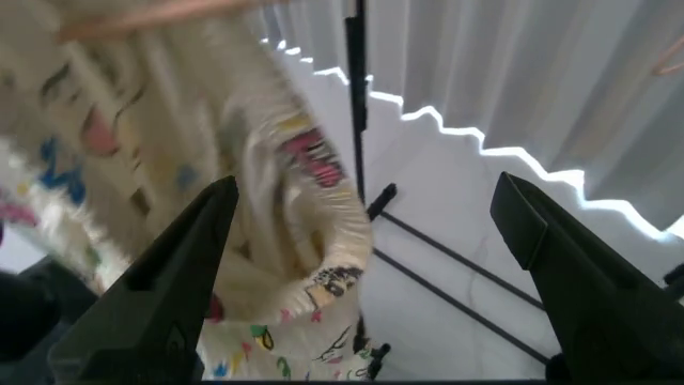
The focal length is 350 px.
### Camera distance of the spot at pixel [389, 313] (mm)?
Roughly 1059 mm.

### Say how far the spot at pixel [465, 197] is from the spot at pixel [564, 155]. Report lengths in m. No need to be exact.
approx 0.39 m

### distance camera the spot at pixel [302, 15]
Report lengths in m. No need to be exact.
I'd estimate 1.66 m.

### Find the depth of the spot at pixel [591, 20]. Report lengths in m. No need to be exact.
Approximately 0.92 m.

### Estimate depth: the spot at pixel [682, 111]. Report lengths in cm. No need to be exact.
Somewhere near 91 cm.

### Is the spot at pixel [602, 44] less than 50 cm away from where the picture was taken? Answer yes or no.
no

